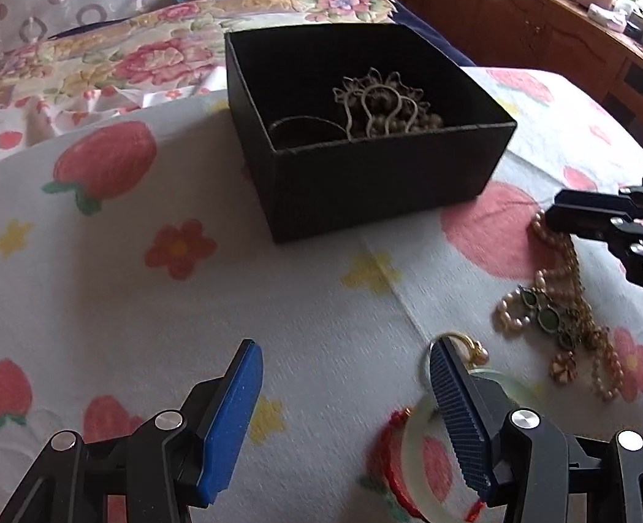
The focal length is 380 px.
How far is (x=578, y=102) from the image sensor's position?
1.042 ft

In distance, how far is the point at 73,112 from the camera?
0.638 metres

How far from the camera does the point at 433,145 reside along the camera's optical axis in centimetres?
15.7

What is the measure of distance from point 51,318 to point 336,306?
139 mm

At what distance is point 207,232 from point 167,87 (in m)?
0.724

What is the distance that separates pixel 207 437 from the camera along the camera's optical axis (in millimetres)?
74

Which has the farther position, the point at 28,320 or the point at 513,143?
the point at 513,143

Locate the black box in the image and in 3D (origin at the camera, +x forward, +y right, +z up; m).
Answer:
[378,178], at (0.163, 0.025, 0.037)

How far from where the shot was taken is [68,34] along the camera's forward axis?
2.933ft

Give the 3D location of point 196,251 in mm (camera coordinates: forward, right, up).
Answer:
(175, -60, 5)

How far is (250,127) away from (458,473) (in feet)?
0.580

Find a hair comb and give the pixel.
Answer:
(378, 104)

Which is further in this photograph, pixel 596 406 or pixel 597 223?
pixel 597 223

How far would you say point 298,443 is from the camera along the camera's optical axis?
13.1 centimetres

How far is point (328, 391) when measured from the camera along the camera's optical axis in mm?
143

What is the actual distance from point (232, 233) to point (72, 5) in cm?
197.5

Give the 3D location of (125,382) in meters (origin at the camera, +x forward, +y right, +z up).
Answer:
(0.137, -0.082, -0.050)

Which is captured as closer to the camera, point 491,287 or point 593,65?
point 491,287

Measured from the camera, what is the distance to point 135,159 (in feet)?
0.684
